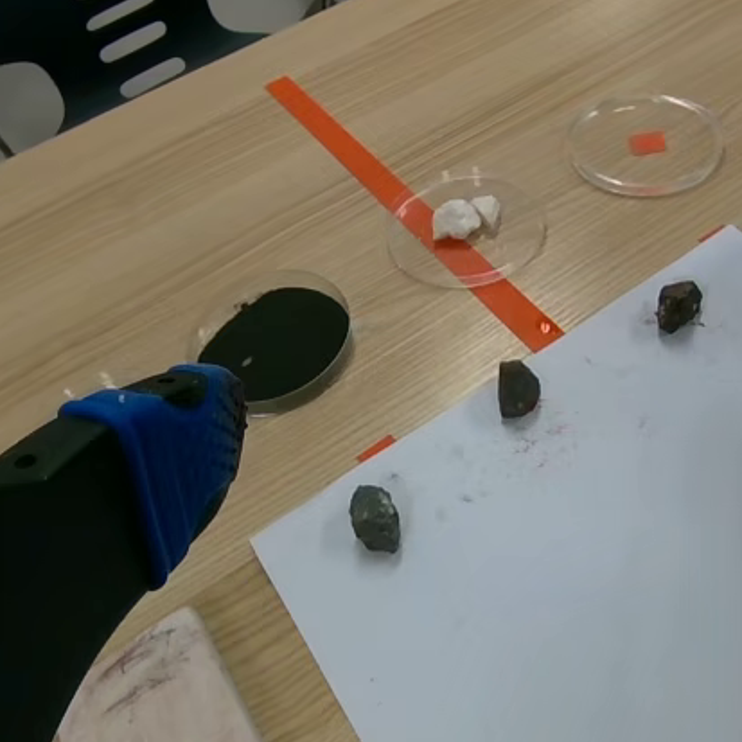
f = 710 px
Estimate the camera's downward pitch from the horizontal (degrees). 52°.
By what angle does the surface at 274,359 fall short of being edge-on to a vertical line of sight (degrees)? 87°.
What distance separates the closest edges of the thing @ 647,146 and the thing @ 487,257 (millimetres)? 37mm.
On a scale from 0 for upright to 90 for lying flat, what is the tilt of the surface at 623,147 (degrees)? 89°.
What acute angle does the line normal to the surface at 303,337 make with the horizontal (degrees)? 87°.
